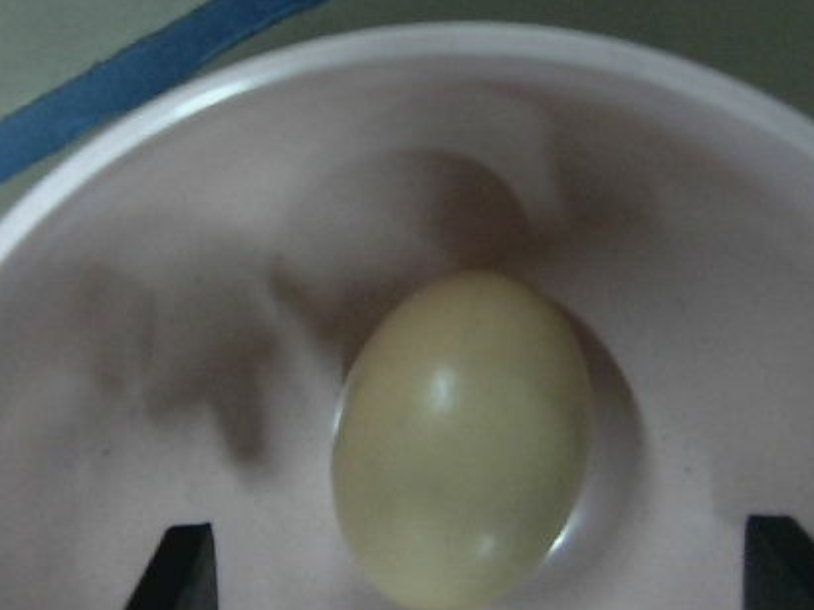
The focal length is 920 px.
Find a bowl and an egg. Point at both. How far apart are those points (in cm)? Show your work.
Bowl: at (125, 371), depth ~ 15.7 cm
Egg: at (460, 450), depth ~ 14.5 cm
Offset across the image ~ 5.7 cm
Depth offset = 15.7 - 14.5 = 1.2 cm
Straight-line distance = sqrt(offset across the image**2 + depth offset**2) = sqrt(5.7**2 + 1.2**2) = 5.8 cm
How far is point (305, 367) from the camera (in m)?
0.173
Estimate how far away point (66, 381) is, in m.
0.147
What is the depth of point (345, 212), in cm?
16.3
